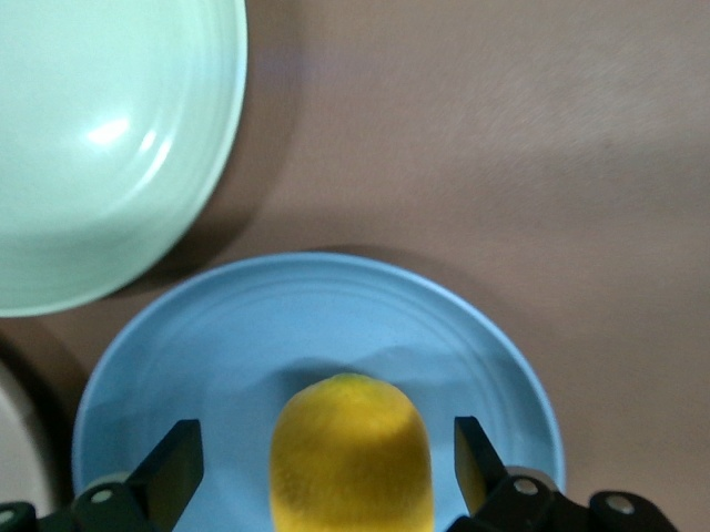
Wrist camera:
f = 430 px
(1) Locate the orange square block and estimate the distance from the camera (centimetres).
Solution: No orange square block in view, so I can't say.
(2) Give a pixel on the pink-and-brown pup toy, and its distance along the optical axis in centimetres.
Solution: I can't answer that: there isn't a pink-and-brown pup toy in the photo.
(3) At which pixel can you see the yellow lemon, and how far away, in centimetres?
Solution: (351, 454), 14 cm
